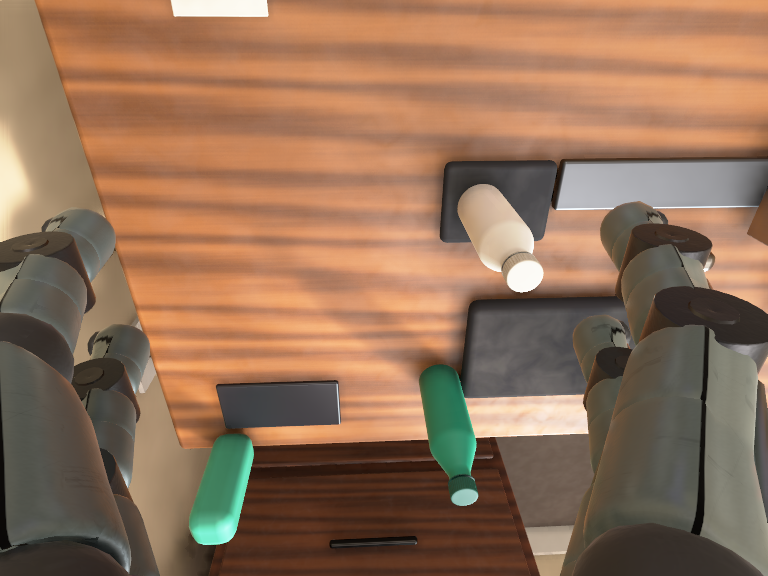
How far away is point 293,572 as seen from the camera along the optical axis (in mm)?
1095

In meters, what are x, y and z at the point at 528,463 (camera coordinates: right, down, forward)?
(0.615, 0.747, 1.966)

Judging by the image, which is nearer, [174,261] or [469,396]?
[174,261]

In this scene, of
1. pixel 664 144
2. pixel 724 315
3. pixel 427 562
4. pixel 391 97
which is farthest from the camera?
pixel 427 562

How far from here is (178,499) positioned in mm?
1240

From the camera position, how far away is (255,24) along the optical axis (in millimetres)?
450

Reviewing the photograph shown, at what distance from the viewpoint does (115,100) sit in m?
0.479

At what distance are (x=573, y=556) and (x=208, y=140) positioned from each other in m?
0.522

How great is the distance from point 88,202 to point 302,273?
542mm

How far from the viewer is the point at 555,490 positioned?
6.792 ft

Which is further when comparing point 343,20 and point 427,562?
point 427,562

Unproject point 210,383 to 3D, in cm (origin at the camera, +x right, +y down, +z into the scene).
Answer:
(-25.6, 14.1, 68.0)

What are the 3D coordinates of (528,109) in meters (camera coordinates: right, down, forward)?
(0.158, -0.195, 0.504)

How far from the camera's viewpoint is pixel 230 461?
26.54 inches

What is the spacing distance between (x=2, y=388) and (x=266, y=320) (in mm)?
581

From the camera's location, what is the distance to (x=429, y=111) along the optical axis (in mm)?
500

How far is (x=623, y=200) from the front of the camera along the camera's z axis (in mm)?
549

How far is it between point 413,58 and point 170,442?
44.40 inches

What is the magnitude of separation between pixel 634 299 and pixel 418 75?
44.9cm

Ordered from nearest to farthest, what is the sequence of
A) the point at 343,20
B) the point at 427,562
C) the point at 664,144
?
the point at 343,20, the point at 664,144, the point at 427,562

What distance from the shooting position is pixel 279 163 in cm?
52.0

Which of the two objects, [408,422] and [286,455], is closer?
[408,422]

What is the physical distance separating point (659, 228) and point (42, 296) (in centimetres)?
12.9
